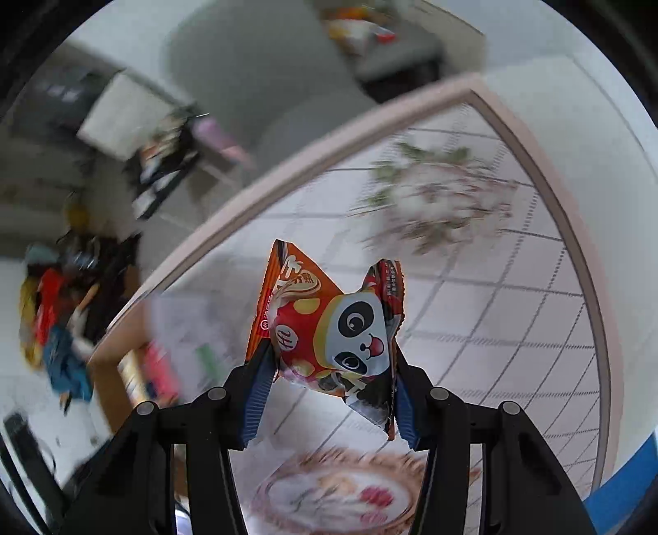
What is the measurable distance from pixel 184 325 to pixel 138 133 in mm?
1182

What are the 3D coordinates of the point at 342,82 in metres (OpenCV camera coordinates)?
(0.046, -0.529, 0.535)

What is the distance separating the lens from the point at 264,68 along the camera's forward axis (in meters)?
0.441

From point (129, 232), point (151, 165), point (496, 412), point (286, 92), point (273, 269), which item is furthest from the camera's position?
point (129, 232)

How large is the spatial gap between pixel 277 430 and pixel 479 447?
235 millimetres

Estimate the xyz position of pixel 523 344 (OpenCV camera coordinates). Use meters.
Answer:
(0.193, 0.063, 0.188)

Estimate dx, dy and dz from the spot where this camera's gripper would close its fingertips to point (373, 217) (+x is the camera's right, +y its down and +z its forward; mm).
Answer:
(46, -98, 115)

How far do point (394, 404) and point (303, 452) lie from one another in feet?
0.785

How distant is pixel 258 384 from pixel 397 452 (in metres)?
0.229

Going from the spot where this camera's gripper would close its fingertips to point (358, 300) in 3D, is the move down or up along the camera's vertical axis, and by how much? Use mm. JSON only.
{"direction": "up", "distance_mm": 29}

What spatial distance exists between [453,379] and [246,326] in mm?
233

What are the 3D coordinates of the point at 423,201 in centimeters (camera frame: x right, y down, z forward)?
(9.6, -7.6, 22.8)

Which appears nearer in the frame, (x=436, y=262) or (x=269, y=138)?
(x=436, y=262)

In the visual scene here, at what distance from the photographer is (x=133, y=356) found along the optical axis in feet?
1.038

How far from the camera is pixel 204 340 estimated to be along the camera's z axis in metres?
0.240

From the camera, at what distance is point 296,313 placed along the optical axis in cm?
9.3

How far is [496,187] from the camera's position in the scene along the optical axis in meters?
0.201

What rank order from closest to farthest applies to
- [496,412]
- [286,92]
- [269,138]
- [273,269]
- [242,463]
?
[496,412], [273,269], [242,463], [286,92], [269,138]

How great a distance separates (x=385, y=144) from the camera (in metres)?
0.241

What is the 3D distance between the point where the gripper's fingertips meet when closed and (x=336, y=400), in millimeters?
151

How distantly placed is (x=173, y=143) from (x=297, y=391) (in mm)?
984

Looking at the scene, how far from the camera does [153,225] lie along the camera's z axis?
1451 mm

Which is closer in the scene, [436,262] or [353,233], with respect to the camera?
[436,262]

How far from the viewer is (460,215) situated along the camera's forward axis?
0.215 meters

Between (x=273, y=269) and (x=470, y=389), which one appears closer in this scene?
(x=273, y=269)

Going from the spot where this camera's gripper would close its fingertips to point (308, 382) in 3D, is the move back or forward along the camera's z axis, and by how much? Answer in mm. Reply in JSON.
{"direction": "back", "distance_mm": 30}

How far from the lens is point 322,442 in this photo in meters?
0.251
